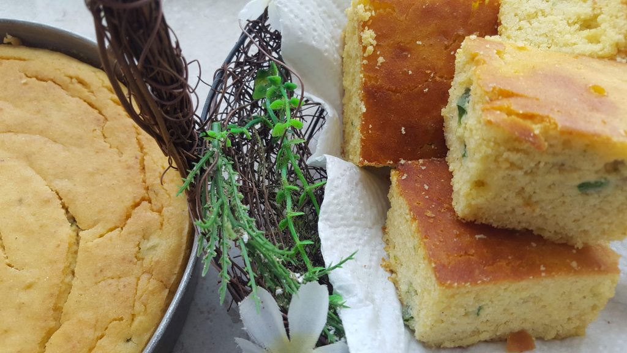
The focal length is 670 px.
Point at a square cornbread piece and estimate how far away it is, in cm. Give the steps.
Location: (484, 271)
Opposite edges: (386, 229), (597, 314)
Size in pixels = √((597 − 386)² + (314 − 229)²) = 227 px
Physical size ≈ 7.8 cm
Depth = focal length × physical size / size in pixels = 670 × 7.8 / 227 = 23.0 cm
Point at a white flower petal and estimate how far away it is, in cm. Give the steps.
Location: (308, 314)
Opposite edges: (302, 346), (315, 282)
Size in pixels = √((315 − 302)² + (346 − 282)²) = 65 px
Physical size ≈ 2.1 cm
Depth = focal length × physical size / size in pixels = 670 × 2.1 / 65 = 21.6 cm
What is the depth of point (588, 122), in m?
0.21
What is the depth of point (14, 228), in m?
0.24
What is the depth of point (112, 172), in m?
0.25
